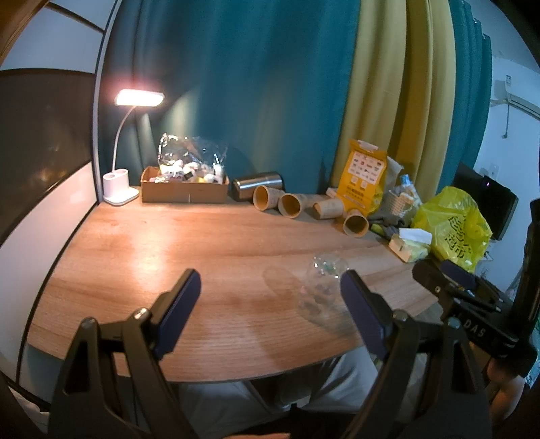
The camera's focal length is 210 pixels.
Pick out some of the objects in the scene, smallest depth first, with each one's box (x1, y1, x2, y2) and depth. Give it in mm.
1. white desk lamp: [103, 89, 164, 206], 477 mm
2. cardboard box: [141, 166, 229, 203], 521 mm
3. clear plastic bag: [155, 133, 227, 184], 575 mm
4. brown paper cup: [343, 209, 369, 237], 594 mm
5. brown paper cup: [314, 198, 344, 219], 606 mm
6. silver metal tumbler: [232, 172, 284, 201], 607 mm
7. brown paper cup: [278, 193, 324, 218], 612 mm
8. brown paper cup: [253, 185, 285, 211], 614 mm
9. yellow paper bag: [337, 139, 387, 216], 644 mm

